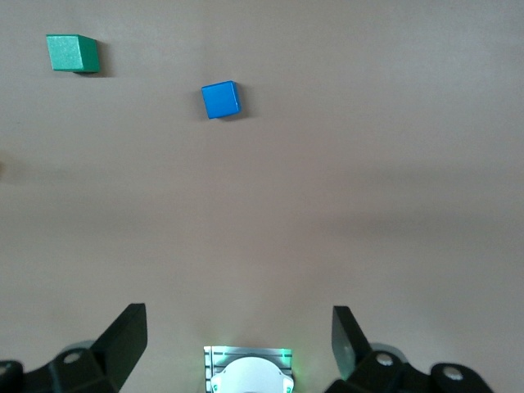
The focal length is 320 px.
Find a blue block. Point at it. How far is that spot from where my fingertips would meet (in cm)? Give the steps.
Where the fingertips would meet: at (243, 313), depth: about 16.4 cm
Blue block: at (221, 96), depth: about 48.9 cm
Forward = object depth - fingertip depth = 48.9 - 16.4 = 32.5 cm
Right of the fingertips: about -5.5 cm
Down from the fingertips: about -21.7 cm
Straight-line distance = sqrt(forward^2 + right^2 + down^2) = sqrt(32.5^2 + (-5.5)^2 + (-21.7)^2) = 39.5 cm
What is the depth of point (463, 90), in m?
0.522
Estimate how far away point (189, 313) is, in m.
0.671
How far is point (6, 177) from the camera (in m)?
0.587
